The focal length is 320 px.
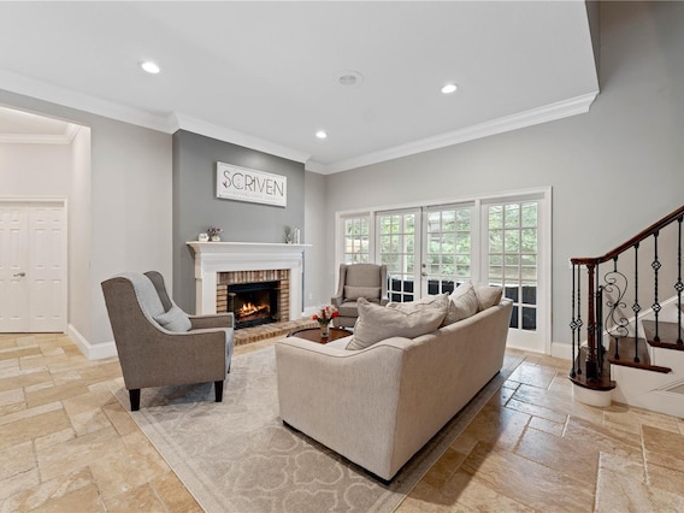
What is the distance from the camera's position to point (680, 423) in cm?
230

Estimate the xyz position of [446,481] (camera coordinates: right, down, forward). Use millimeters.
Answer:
(553, 1196, 1697)

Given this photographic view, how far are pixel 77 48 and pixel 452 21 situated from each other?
3072 mm

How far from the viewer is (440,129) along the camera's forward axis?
435cm

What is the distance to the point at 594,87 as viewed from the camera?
329cm

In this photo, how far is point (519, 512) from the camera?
150 centimetres

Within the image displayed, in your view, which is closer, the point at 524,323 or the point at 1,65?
the point at 1,65

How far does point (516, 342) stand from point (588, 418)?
1.76 meters

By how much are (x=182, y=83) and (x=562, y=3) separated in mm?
3309

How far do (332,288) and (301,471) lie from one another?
4.54m

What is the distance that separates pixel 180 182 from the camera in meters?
4.10

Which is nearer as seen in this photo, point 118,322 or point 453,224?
point 118,322

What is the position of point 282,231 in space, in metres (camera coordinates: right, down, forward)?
(-0.99, -0.41, 5.27)

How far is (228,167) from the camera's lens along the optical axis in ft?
14.8

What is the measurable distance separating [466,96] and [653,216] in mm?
2201

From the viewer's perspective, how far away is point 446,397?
2064 millimetres

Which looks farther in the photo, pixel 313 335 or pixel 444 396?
pixel 313 335

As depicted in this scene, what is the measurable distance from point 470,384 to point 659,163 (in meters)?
2.93

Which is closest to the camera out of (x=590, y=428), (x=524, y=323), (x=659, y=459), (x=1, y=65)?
(x=659, y=459)

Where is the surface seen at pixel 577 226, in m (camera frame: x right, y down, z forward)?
(2.64, -0.33, 3.59)

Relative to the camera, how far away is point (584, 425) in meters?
2.26

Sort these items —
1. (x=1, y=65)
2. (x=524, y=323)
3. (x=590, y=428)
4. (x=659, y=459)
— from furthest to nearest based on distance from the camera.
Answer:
(x=524, y=323) → (x=1, y=65) → (x=590, y=428) → (x=659, y=459)

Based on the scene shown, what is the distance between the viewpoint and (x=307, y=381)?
1.94 metres
